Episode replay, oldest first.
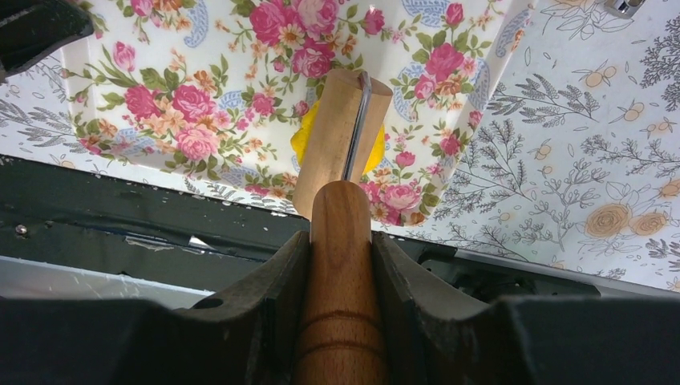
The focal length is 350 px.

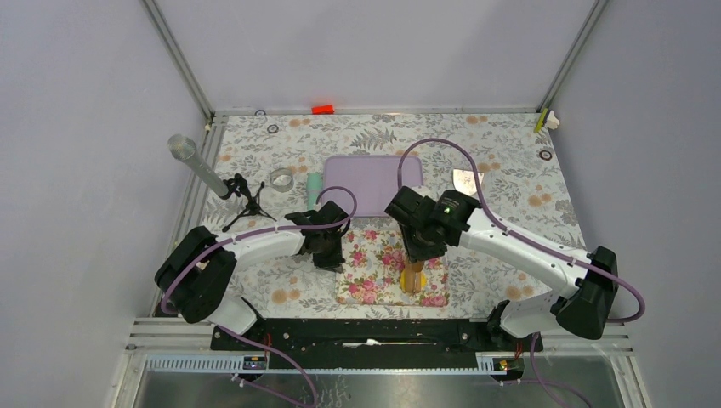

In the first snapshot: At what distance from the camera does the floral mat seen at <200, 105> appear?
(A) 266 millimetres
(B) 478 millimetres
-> A
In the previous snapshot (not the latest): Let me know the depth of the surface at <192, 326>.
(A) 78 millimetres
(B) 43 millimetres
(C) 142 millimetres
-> B
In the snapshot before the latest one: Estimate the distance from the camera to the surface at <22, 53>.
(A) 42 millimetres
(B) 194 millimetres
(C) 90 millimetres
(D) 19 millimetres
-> B
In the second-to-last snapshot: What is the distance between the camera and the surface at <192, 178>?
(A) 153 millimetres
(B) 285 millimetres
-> B
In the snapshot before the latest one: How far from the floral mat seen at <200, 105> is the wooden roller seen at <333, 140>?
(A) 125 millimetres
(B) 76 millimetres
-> A
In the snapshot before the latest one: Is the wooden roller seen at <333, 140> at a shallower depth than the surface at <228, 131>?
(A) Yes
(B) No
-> A
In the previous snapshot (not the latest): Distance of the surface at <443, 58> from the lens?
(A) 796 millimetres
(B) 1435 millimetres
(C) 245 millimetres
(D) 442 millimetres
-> C
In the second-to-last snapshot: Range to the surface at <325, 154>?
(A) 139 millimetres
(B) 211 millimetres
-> B
